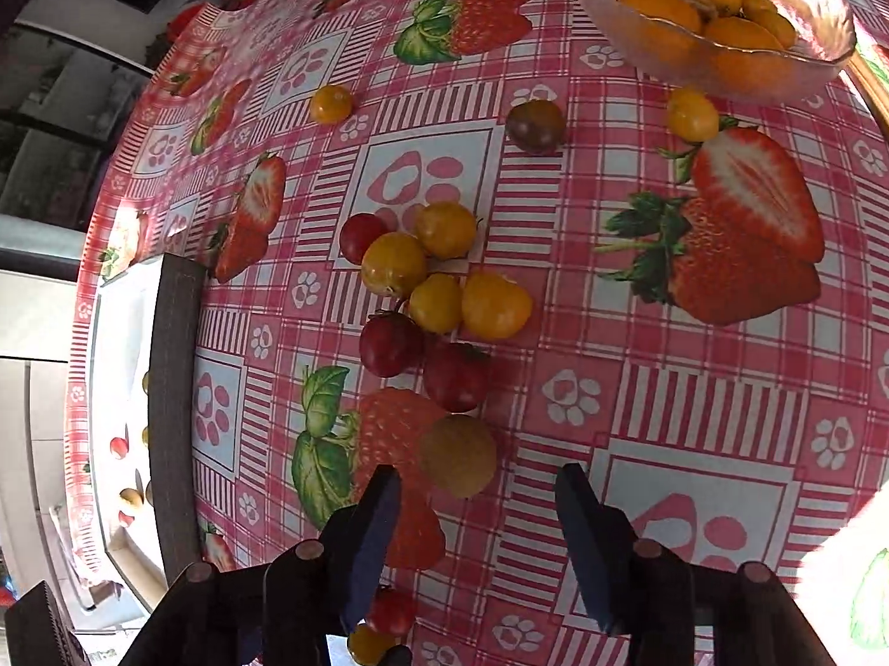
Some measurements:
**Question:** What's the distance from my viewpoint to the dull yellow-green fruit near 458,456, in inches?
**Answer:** 4.6in

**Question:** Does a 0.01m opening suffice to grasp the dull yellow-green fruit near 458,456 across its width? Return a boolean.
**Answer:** False

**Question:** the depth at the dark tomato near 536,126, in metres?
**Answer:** 0.117m

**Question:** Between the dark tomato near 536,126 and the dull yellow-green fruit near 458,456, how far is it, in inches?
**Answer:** 4.6in

